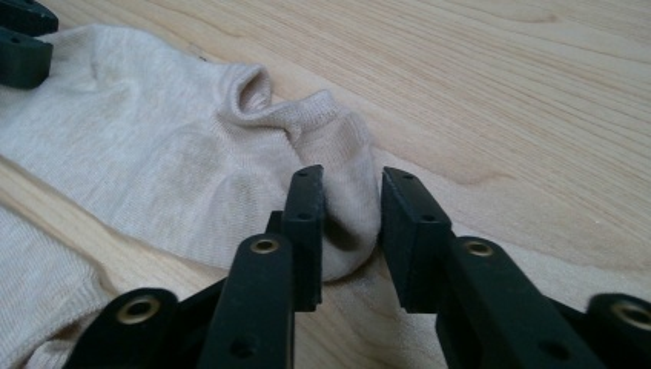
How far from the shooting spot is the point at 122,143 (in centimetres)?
11.8

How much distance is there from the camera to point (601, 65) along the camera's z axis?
14.1cm

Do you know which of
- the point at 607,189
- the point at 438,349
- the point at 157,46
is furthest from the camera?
the point at 157,46

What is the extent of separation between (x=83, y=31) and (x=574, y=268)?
215 mm

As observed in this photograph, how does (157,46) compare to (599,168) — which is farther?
(157,46)

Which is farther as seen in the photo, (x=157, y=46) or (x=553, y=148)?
(x=157, y=46)

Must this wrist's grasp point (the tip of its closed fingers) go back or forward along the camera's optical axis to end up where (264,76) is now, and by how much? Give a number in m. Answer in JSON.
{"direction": "forward", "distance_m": 0.021}

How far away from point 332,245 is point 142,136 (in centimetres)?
8.1

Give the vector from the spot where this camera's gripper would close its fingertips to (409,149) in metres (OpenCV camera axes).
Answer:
(0.023, -0.019, 0.012)

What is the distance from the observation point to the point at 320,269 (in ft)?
0.25

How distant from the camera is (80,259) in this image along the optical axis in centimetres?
10.9

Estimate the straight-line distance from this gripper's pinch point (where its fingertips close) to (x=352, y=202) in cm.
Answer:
1.8

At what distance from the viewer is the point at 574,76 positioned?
0.455ft

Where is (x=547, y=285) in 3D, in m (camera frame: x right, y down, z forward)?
(0.066, 0.030, 0.098)

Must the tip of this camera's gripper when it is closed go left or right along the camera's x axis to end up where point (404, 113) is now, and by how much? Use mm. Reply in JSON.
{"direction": "right", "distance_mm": 23}

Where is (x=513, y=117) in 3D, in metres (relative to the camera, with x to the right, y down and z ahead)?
(0.074, -0.026, 0.130)

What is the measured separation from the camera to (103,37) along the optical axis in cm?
14.7

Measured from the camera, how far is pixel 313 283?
0.07 meters

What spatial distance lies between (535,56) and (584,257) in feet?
0.30

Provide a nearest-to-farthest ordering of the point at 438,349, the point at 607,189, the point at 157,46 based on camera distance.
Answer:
the point at 438,349
the point at 607,189
the point at 157,46

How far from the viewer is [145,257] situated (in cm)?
11.0

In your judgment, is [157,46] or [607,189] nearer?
[607,189]

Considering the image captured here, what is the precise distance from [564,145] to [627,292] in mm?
53

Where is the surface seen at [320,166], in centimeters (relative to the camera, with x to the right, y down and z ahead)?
(-0.1, -0.5, 9.5)

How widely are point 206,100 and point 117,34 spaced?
0.06m

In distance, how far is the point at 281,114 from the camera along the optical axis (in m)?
0.11
